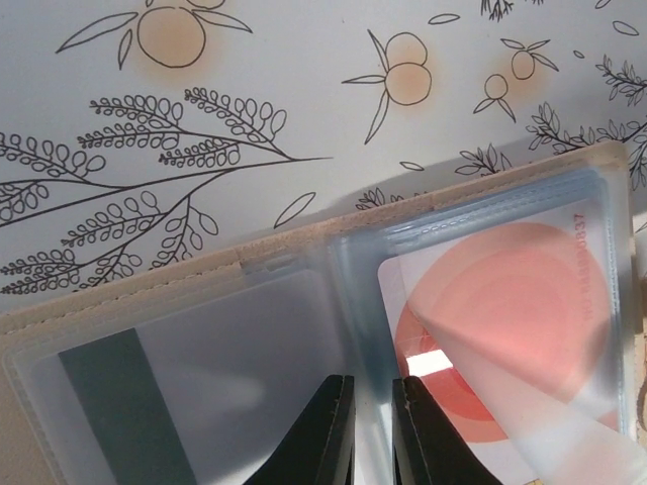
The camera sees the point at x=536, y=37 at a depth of 10 cm.
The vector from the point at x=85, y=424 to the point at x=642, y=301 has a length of 14 cm.
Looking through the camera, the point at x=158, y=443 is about 9 cm away.
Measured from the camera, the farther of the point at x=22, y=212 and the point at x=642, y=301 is the point at x=642, y=301.
